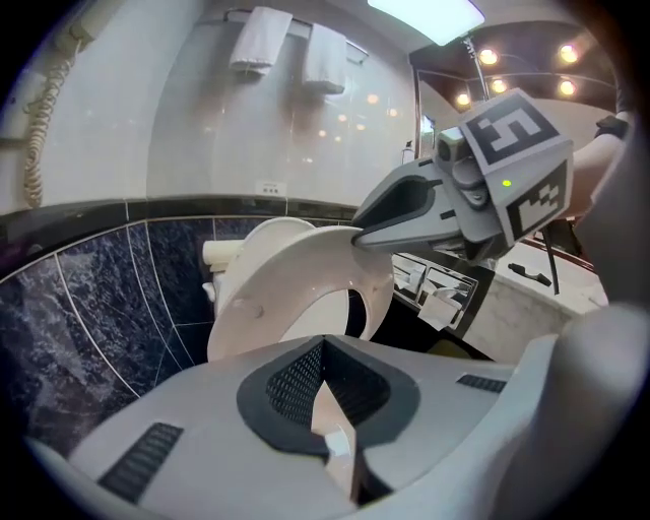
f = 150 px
**I'd like the distance from the camera to the spot at pixel (197, 228).
[a] 67.8 cm [b] 40.2 cm**
[b]

**Give me the depth of the spot at pixel (458, 214).
[a] 9.2 cm [b] 76.8 cm [c] 37.8 cm [d] 18.7 cm**
[a]

**Which is nearer to us in this shot, the spot at pixel (181, 266) or the spot at pixel (413, 203)?
[a] the spot at pixel (181, 266) [b] the spot at pixel (413, 203)**
[b]

**distance from camera to the spot at pixel (415, 170)?
[a] 13.0 cm [b] 18.7 cm**
[a]

**The spot at pixel (413, 203) and the spot at pixel (181, 266): distance?
[a] 127.7 cm [b] 62.9 cm**
[b]

**depth from camera for the spot at pixel (203, 180)
[a] 24.4 cm [b] 36.6 cm**
[b]

